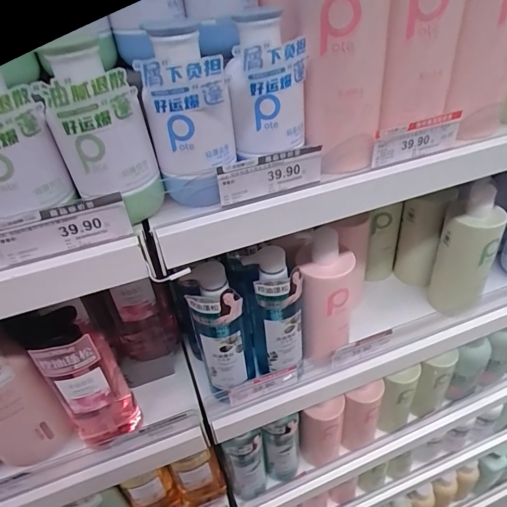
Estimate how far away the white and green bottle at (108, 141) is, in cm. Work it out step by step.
Edge pixels: (83, 35), (134, 225)
Real size ≈ 15.9 cm
Size in the image = √((134 - 83)² + (225 - 35)²) = 197 px
Focal length ≈ 400 px
Distance = focal length · real size / size in the image = 400 · 15.9 / 197 = 32.3 cm
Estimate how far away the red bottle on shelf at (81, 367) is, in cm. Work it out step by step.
Edge pixels: (36, 311), (122, 435)
Real size ≈ 18.6 cm
Size in the image = √((122 - 36)² + (435 - 311)²) = 151 px
Distance = focal length · real size / size in the image = 400 · 18.6 / 151 = 49.3 cm
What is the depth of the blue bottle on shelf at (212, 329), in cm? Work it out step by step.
Edge pixels: (201, 263), (237, 386)
Real size ≈ 16.3 cm
Size in the image = √((237 - 201)² + (386 - 263)²) = 128 px
Distance = focal length · real size / size in the image = 400 · 16.3 / 128 = 50.9 cm
